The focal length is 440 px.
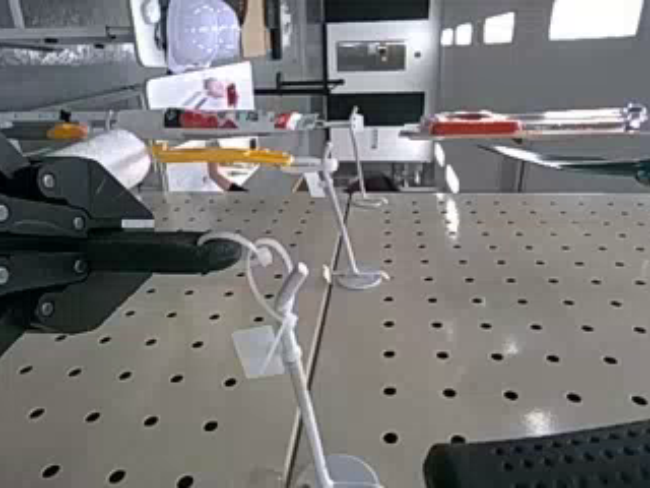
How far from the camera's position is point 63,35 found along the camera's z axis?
4.805 feet

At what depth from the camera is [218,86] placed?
76.25 inches

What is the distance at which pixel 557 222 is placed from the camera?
40.8cm

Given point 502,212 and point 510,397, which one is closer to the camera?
point 510,397

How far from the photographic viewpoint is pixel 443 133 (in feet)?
1.351

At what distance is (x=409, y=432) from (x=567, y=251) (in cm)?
23.7

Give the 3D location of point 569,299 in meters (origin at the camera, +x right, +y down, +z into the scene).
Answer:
(0.160, 0.037, 0.286)

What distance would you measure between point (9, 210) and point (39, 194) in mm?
15

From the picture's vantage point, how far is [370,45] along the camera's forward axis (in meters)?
5.157

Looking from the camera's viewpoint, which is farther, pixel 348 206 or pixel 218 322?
pixel 348 206

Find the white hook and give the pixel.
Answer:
(303, 381)

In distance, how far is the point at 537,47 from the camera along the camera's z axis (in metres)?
2.890

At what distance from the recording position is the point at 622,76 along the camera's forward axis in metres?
2.172

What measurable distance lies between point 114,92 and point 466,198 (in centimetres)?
218.3

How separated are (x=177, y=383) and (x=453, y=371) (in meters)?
0.144

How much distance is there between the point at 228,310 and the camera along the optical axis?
292mm

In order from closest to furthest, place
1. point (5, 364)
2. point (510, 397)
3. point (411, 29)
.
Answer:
point (510, 397)
point (5, 364)
point (411, 29)

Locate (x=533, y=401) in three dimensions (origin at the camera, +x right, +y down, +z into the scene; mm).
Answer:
(98, 75, 207)
